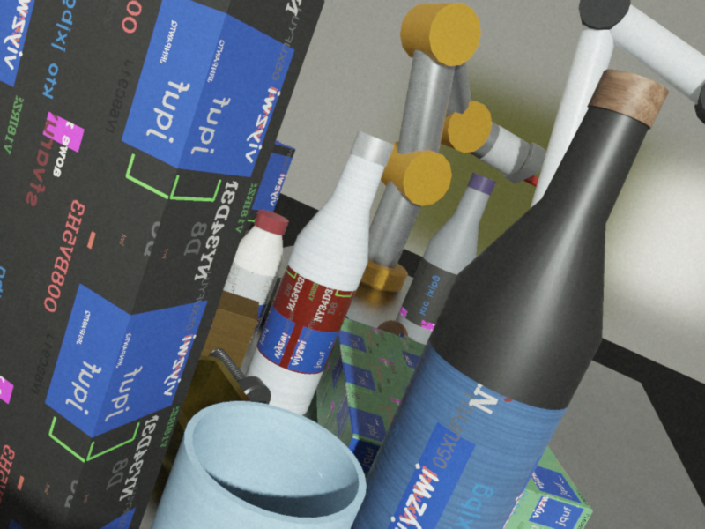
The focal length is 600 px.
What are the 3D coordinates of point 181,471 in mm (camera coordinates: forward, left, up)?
(215, 61, -74)

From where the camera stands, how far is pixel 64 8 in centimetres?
21.5

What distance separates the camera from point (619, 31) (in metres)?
0.81

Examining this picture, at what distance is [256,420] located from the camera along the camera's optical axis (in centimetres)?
26.5

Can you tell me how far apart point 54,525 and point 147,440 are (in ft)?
0.15

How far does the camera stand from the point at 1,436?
0.24 metres

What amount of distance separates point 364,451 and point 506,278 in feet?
0.55

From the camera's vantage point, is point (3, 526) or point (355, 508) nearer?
point (355, 508)

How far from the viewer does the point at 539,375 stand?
0.884 feet

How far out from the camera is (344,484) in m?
0.25

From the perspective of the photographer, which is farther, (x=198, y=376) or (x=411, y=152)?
(x=411, y=152)

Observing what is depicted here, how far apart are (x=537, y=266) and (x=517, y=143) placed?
0.84m

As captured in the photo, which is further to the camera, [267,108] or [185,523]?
[267,108]

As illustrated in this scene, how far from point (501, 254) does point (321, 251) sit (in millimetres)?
194

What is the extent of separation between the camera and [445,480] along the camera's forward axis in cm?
28.5

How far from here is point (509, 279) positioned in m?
0.27

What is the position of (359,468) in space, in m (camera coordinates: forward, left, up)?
(0.246, -0.003, -0.084)

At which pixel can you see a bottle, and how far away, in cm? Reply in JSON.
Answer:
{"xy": [320, 282], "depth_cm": 45.6}

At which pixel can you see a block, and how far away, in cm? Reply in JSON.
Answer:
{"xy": [232, 326], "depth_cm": 50.7}
